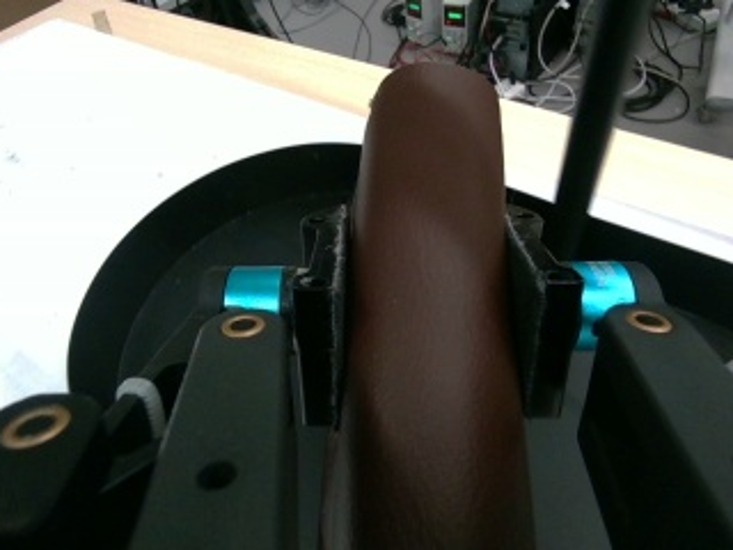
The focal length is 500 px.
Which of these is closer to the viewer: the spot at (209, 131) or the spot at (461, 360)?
spot at (461, 360)

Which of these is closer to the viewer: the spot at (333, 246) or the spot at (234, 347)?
spot at (234, 347)

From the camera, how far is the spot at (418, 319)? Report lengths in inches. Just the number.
3.4

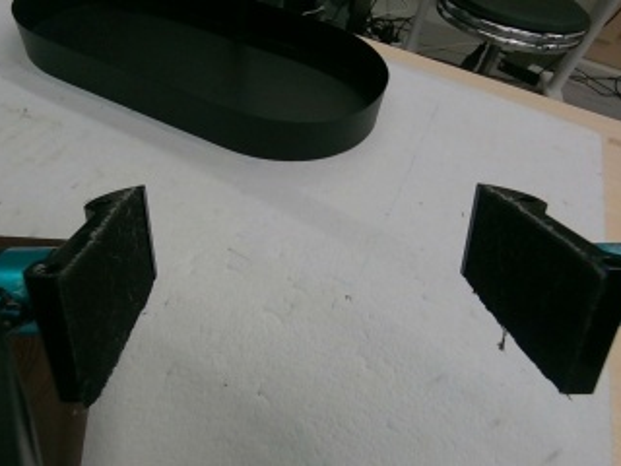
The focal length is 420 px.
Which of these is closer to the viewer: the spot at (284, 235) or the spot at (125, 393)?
spot at (125, 393)

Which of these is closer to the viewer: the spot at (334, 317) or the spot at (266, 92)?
spot at (334, 317)

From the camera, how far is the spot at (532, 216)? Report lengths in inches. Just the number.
3.7

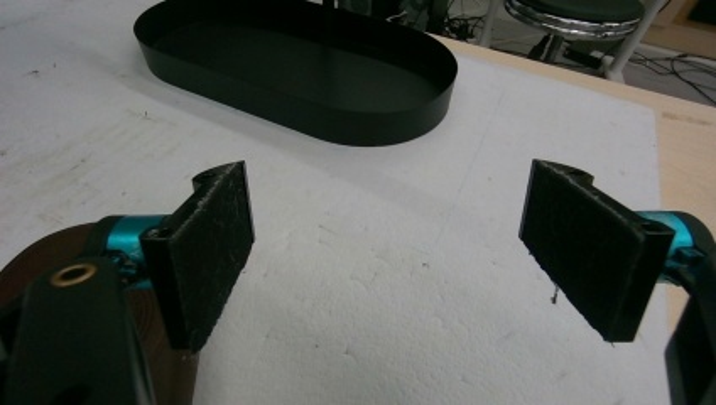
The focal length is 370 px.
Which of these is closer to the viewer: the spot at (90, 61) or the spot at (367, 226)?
spot at (367, 226)

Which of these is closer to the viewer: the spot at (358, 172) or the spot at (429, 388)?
spot at (429, 388)

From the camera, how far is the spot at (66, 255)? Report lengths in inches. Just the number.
6.4

